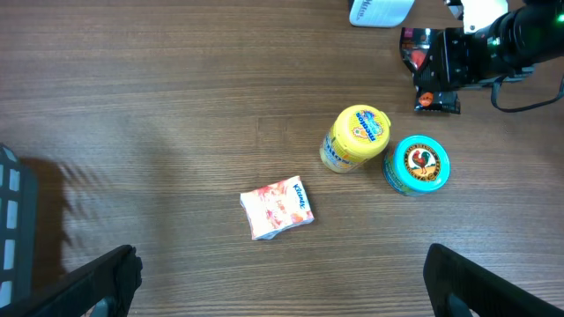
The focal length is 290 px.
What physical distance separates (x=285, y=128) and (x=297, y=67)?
9.7cm

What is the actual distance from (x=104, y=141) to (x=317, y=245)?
28.8 centimetres

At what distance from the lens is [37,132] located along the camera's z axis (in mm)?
341

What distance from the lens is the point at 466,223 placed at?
368 millimetres

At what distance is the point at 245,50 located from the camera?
406 millimetres

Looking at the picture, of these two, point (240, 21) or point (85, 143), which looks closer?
point (85, 143)

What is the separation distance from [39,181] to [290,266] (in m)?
0.305

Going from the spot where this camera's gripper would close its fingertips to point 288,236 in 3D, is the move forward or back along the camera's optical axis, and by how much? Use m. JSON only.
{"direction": "forward", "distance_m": 0.243}

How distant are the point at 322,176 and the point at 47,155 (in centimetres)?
33.2

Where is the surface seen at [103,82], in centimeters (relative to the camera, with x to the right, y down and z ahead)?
(-23.3, -10.0, 36.9)

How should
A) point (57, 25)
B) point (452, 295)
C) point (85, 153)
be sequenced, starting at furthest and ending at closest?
point (57, 25) > point (85, 153) > point (452, 295)

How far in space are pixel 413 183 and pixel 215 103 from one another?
26.9cm

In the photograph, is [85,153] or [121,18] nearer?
[85,153]

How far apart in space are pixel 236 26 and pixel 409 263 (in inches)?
15.60

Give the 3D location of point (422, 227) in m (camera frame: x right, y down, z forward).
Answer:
(0.177, 0.087, 0.360)

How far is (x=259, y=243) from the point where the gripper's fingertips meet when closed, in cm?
24.7

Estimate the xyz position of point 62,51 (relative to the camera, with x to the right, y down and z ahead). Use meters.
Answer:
(-0.293, -0.143, 0.375)

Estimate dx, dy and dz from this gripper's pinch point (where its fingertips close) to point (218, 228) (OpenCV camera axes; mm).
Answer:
(-73, 47, 237)

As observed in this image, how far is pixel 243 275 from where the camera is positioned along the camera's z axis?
12.62 inches

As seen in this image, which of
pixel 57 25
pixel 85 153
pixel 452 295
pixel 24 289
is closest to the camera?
pixel 452 295

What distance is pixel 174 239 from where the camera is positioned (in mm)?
324

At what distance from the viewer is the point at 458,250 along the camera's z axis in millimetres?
356

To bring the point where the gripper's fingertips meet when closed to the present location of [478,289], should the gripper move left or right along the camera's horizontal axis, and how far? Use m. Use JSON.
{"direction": "right", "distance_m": 0.049}

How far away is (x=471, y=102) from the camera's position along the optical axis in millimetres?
424

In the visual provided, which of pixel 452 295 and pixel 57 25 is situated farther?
pixel 57 25

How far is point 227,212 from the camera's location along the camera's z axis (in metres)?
0.339

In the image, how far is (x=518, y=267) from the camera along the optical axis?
1.177 feet
